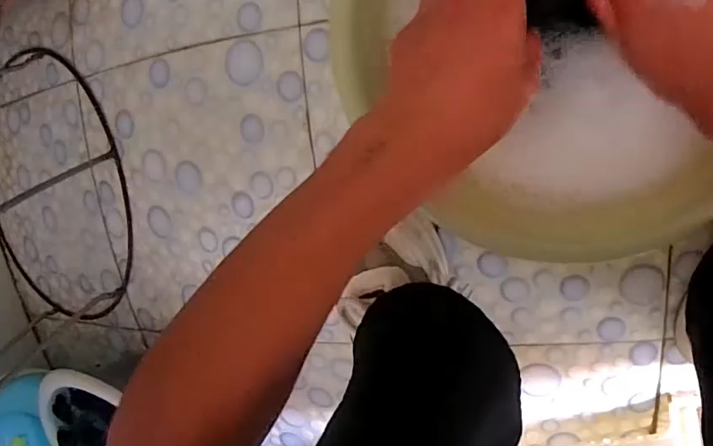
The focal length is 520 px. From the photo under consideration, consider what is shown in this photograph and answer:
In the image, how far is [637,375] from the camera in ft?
1.397

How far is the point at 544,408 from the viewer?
1.574 ft

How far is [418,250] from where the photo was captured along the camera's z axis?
1.344 ft

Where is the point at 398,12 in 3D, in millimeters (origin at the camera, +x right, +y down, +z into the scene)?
(21, -136, 322)

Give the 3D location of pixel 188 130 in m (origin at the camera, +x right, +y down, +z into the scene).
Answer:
(-0.171, -0.085, 0.492)

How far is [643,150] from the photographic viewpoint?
0.295 meters

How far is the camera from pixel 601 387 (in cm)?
44.2

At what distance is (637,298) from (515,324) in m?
0.113

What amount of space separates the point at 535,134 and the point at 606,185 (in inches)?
2.38

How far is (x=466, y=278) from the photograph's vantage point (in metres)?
0.444

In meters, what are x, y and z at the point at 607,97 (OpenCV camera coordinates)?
(0.164, -0.085, 0.310)

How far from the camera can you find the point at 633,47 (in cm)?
25.9

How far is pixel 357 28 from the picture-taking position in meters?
0.312

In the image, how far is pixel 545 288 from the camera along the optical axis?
1.395 ft
